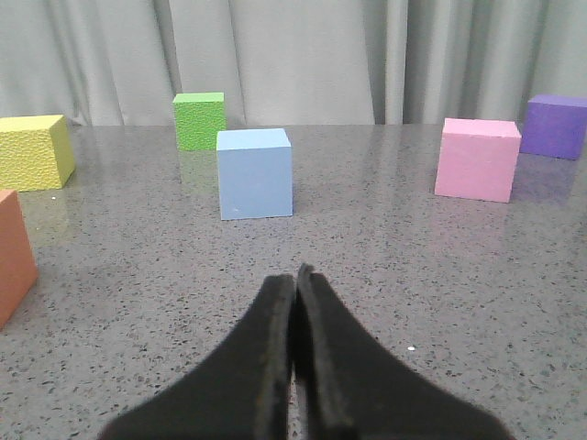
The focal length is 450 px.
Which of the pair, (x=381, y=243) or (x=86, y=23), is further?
(x=86, y=23)

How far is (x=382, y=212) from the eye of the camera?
1.258 feet

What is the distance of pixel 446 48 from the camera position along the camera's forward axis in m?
0.656

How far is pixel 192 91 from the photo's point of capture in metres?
0.660

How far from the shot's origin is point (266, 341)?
8.1 centimetres

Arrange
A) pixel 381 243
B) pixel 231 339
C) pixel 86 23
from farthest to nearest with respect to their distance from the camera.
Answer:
pixel 86 23, pixel 381 243, pixel 231 339

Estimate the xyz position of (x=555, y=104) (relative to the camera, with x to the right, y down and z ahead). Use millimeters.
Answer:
(290, -106, 504)

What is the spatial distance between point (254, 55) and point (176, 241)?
406 millimetres

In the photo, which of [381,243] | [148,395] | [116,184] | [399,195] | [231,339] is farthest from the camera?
[116,184]

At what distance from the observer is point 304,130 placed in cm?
65.3

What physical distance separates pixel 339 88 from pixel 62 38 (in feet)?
1.340

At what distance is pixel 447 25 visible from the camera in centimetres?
64.4

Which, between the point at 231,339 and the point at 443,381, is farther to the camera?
the point at 443,381

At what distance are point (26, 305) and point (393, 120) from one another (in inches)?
21.89

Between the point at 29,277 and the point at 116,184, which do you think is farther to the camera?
the point at 116,184

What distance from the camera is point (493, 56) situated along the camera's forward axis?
2.172 feet

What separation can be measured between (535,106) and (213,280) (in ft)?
1.396

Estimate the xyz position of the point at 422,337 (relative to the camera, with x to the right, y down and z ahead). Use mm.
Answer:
(67, 72, 236)

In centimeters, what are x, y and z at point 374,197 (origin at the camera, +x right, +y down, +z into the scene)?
(7.4, -0.2, 41.6)

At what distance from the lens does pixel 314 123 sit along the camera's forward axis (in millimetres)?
689

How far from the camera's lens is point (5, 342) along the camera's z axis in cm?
23.8

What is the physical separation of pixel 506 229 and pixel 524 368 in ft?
0.514

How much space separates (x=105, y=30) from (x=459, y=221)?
1.766 feet
